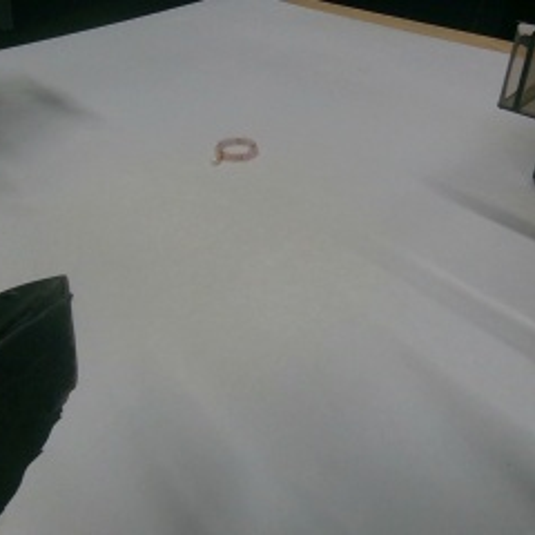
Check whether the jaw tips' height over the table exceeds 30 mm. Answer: yes
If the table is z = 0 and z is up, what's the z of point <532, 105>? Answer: It's 70 mm up.
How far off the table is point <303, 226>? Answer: Its height is 0 mm.
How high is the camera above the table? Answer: The camera is at 147 mm.
